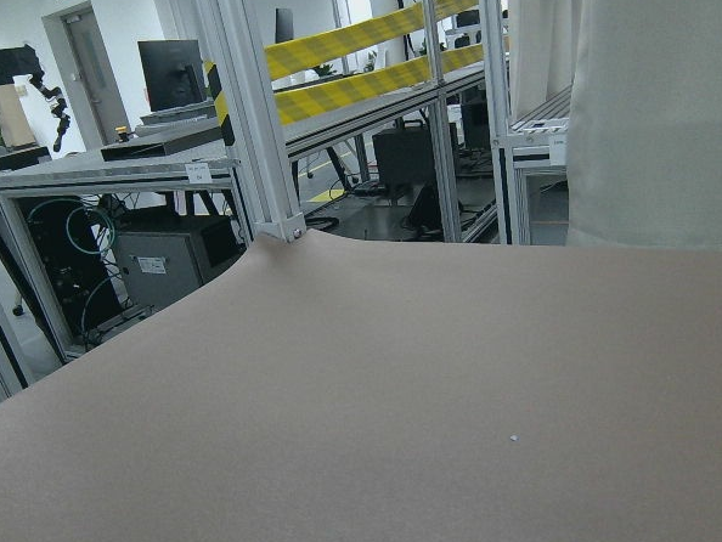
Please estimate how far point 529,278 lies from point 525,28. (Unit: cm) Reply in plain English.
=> The estimated distance from point 525,28 to point 529,278 is 101.2 cm.
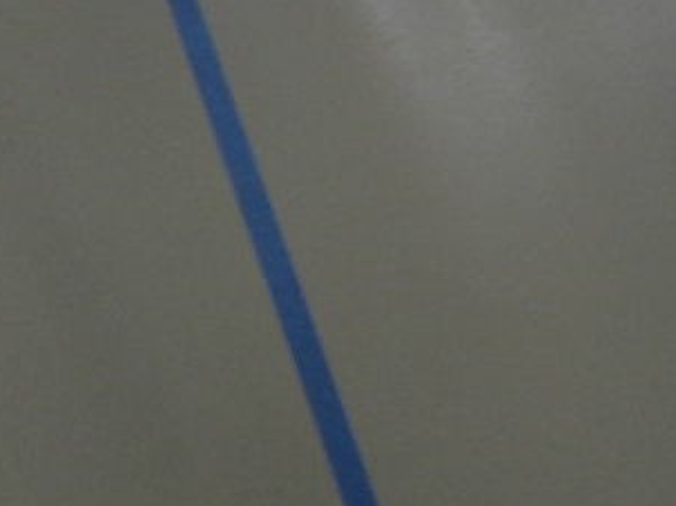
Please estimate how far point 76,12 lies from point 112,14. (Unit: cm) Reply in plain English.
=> The estimated distance from point 112,14 to point 76,12 is 1.2 cm.
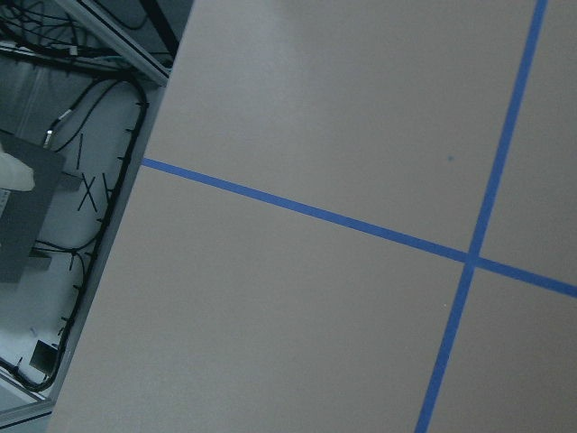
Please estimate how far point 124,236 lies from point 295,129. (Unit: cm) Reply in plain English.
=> The estimated distance from point 295,129 to point 124,236 is 26.5 cm.
